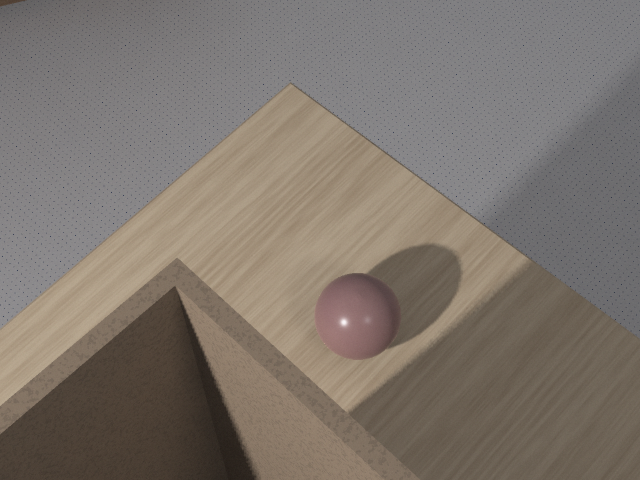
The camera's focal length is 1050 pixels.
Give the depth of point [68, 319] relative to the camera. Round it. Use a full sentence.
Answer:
By my estimate, point [68, 319] is 20 in from the camera.
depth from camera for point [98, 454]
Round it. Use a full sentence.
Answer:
The depth of point [98, 454] is 12 in.
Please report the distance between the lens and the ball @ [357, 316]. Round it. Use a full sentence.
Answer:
The scene depth at the ball @ [357, 316] is 18 in.
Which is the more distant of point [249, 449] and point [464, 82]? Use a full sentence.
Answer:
Between point [249, 449] and point [464, 82], the greater distance from the camera belongs to point [464, 82].
